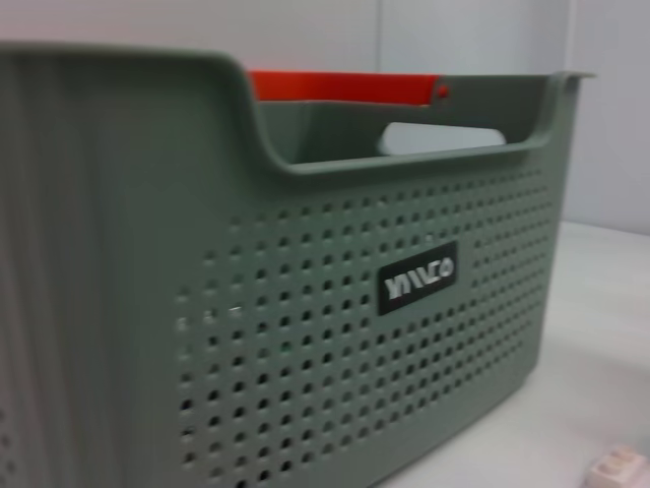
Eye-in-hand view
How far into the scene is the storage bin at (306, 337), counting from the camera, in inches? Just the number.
9.3
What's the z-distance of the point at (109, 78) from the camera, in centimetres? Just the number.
16.6
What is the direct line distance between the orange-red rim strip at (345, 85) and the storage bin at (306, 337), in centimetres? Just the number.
32.5
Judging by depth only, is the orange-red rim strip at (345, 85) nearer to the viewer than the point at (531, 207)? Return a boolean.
False
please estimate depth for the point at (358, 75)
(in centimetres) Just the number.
50.6
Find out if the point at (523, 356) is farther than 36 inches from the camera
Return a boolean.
False
